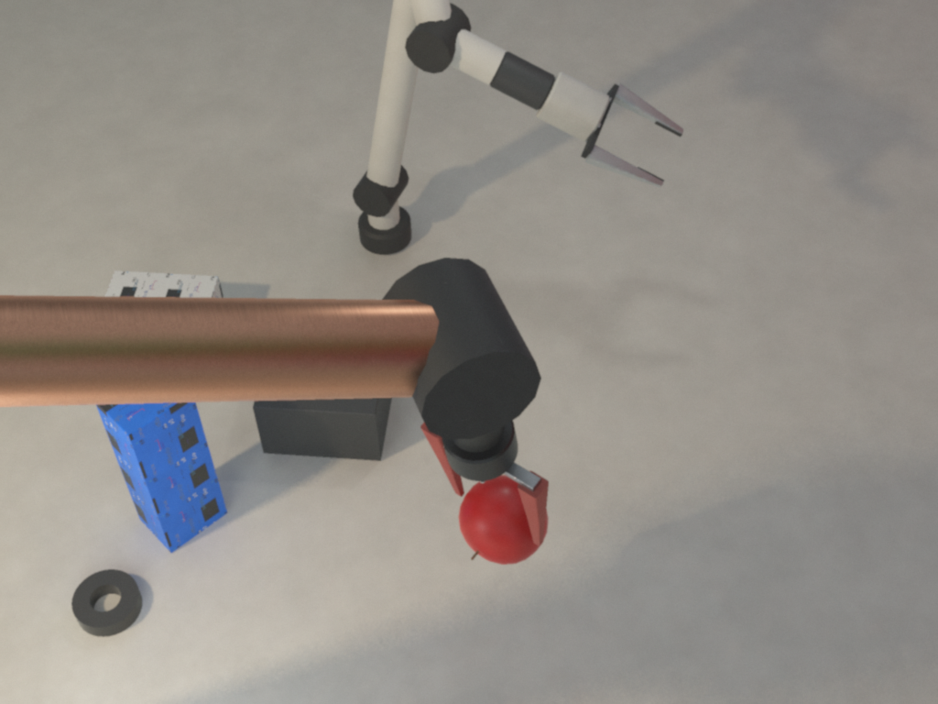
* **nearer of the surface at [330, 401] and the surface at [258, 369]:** the surface at [258, 369]
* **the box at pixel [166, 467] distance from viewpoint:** 4 feet
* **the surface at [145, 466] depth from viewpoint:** 4 feet
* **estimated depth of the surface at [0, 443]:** 5 feet
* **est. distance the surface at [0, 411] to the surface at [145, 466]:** 1 foot
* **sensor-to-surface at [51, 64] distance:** 6 feet
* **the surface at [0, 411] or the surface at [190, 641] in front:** the surface at [190, 641]
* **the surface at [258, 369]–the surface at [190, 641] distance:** 2 feet
